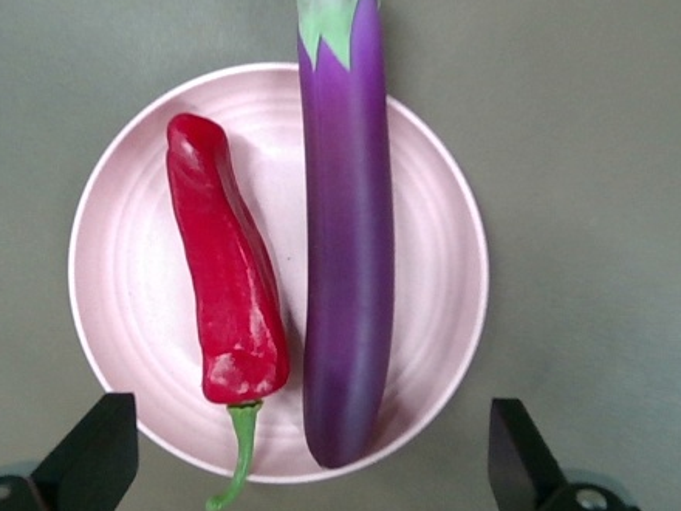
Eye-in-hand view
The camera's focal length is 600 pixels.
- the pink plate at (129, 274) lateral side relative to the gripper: Left.
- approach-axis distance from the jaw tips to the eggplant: 9.1 cm.
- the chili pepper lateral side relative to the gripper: Left.
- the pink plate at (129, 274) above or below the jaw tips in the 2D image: Above.
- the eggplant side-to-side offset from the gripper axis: Right by 0.8 cm.
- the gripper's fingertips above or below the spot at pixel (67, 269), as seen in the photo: Below.
